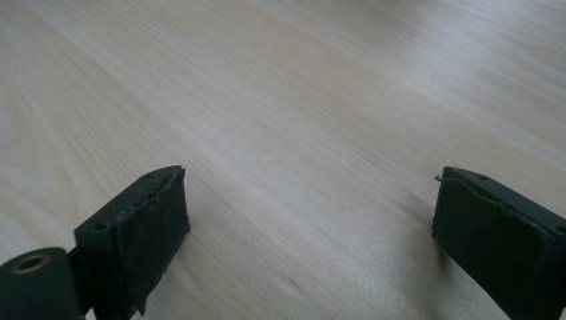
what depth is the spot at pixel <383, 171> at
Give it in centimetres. about 11.2 centimetres
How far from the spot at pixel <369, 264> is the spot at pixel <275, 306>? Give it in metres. about 0.033 metres
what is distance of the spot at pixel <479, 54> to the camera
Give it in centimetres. about 14.2 centimetres
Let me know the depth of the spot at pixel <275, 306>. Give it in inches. about 3.5 inches
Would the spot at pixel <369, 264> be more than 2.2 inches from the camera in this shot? yep
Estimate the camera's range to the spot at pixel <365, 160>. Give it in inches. about 4.5 inches
